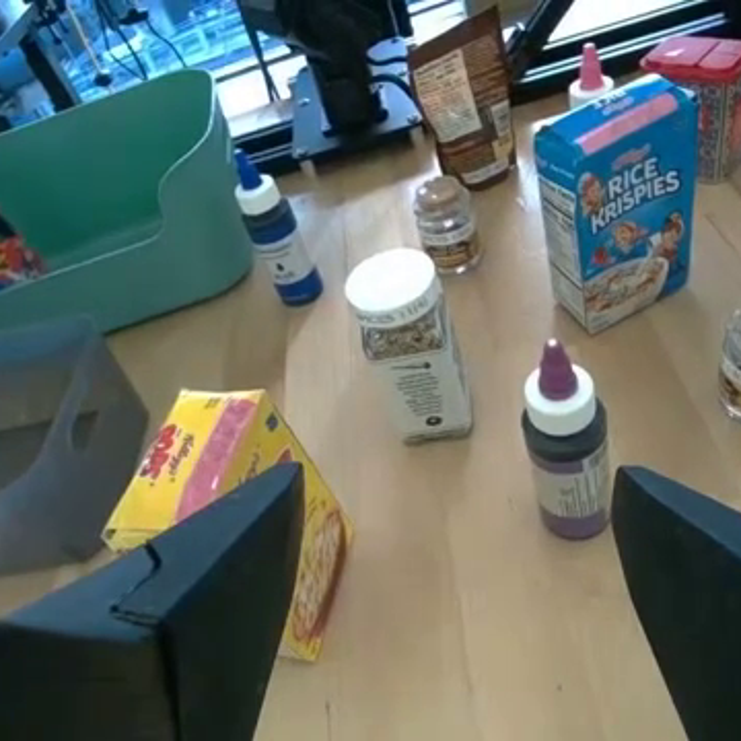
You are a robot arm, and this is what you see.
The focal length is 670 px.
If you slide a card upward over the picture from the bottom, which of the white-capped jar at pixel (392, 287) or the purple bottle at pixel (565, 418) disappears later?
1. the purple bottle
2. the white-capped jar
2. the white-capped jar
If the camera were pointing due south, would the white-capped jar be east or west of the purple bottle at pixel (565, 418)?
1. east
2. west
1. east
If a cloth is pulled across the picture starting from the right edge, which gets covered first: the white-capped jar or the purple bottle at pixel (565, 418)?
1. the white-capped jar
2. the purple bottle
2. the purple bottle
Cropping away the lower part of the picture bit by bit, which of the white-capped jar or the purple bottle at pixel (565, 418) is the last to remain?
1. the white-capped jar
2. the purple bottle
1. the white-capped jar
